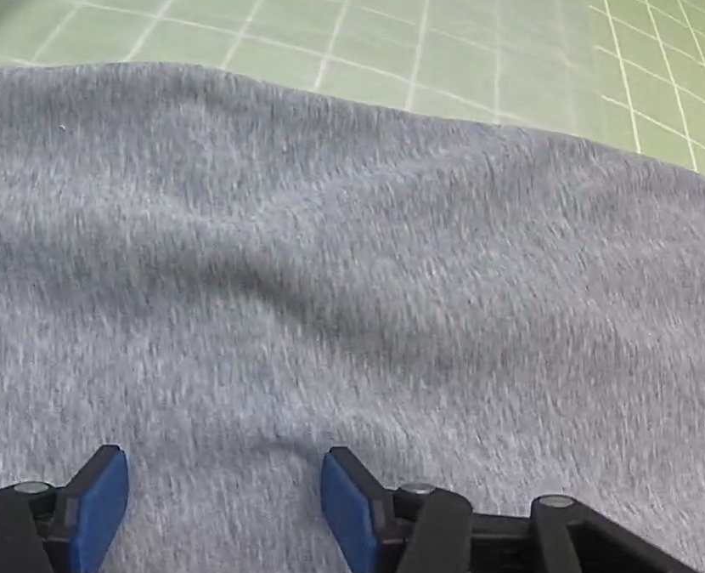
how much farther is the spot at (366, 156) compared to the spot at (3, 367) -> 54 mm
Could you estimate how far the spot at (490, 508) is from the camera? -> 159 mm
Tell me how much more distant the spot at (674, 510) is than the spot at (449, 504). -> 76 mm
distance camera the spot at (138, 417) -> 162 mm
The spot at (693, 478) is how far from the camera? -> 183 mm
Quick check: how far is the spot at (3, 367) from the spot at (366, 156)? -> 136 mm
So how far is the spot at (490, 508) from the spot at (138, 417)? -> 98 mm
